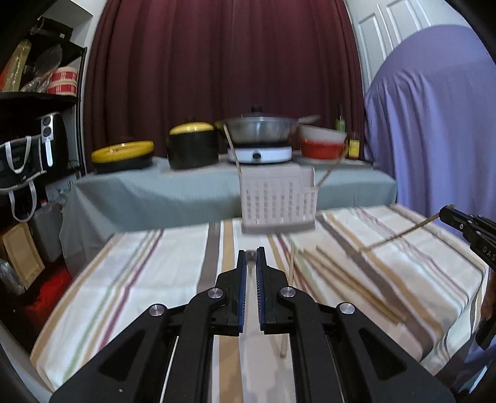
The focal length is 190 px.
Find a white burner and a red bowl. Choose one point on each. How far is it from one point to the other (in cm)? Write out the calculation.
White burner: at (271, 154), depth ≈ 62.5 cm
Red bowl: at (316, 150), depth ≈ 69.9 cm
Offset in the image plane ≈ 19.5 cm
Depth offset = 69.9 − 62.5 = 7.4 cm
Distance = √(offset in the image plane² + depth offset²) = √(19.5² + 7.4²) = 20.9 cm
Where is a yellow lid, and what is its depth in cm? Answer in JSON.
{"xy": [195, 126], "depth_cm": 63.1}
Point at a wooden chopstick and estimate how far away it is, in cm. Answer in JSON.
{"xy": [345, 277], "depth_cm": 28.6}
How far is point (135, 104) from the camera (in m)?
0.842
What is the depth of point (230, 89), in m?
0.894
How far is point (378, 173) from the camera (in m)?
0.673
